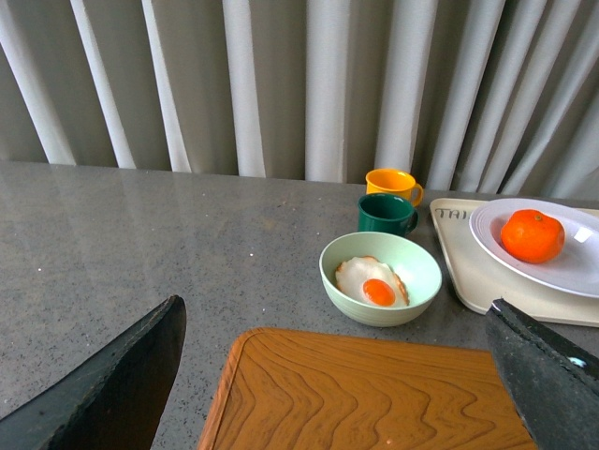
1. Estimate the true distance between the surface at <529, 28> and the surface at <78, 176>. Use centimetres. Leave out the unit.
79.9
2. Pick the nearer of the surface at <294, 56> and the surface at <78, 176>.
surface at <294, 56>
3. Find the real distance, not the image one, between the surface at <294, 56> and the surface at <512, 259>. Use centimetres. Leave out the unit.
45.6
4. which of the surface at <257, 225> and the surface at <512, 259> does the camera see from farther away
surface at <257, 225>
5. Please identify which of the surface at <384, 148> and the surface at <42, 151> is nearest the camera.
surface at <384, 148>
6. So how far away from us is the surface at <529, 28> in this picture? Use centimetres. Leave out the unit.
51.8
